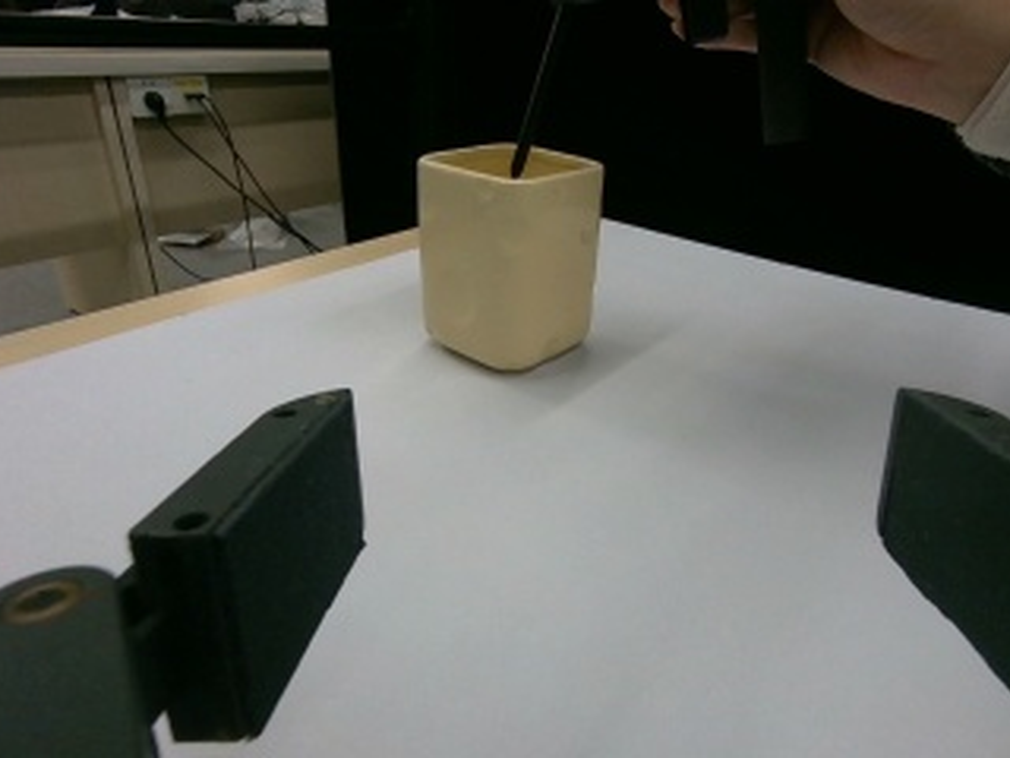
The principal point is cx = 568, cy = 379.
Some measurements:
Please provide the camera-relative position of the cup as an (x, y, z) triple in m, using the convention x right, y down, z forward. (-0.030, -0.076, 0.346)
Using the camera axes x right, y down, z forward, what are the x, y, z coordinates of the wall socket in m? (-0.792, -0.598, 1.391)
